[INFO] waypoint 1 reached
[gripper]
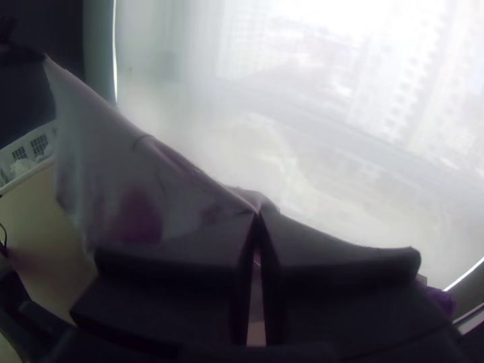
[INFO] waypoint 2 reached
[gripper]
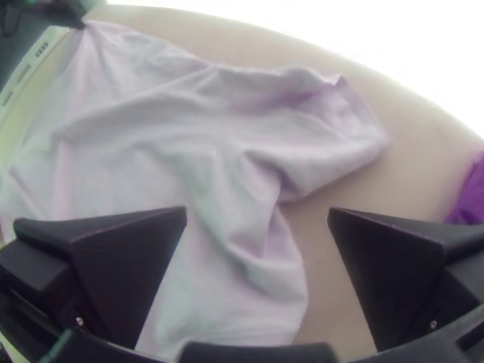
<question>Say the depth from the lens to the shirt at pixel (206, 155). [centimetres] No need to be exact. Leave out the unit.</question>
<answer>21</answer>
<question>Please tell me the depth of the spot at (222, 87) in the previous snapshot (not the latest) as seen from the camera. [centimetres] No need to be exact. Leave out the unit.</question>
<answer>75</answer>
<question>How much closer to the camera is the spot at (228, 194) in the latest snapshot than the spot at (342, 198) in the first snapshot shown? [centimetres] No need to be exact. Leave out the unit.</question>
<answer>54</answer>
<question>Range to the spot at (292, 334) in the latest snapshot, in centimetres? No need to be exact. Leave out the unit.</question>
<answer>16</answer>
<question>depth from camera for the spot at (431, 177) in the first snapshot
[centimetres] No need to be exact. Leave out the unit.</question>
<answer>52</answer>
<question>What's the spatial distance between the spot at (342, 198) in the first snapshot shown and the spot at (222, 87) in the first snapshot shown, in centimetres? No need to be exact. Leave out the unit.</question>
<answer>56</answer>
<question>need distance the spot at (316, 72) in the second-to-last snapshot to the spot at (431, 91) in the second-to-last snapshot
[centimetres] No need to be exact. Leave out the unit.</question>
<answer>33</answer>
